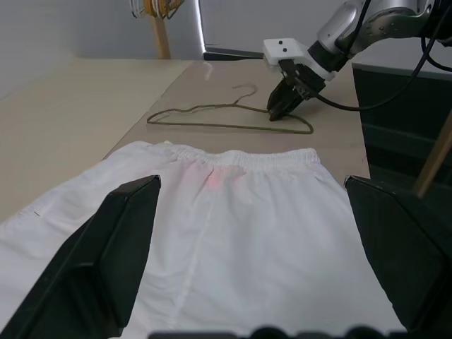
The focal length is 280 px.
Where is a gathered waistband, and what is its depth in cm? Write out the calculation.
Location: (297, 158)
Edges: (175, 155), (319, 160)
Apparent size = sqrt((319 - 175)**2 + (160 - 155)**2) = 144 px
Actual size ~ 18.9 cm
Depth = focal length * actual size / apparent size = 280 * 18.9 / 144 = 36.8 cm
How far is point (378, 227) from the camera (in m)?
0.082
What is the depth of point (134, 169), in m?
0.371
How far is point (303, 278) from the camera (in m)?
0.249
